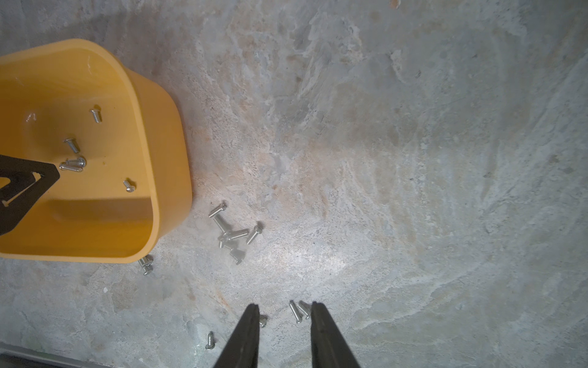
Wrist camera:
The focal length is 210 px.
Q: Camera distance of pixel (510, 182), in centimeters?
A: Approx. 16.9 cm.
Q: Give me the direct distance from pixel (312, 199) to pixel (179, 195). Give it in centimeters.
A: Approx. 12.9 cm.
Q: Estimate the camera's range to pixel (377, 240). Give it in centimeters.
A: Approx. 20.1 cm.
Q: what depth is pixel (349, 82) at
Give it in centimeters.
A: Approx. 17.8 cm.
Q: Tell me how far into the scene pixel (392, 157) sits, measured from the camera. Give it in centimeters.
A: Approx. 18.3 cm.
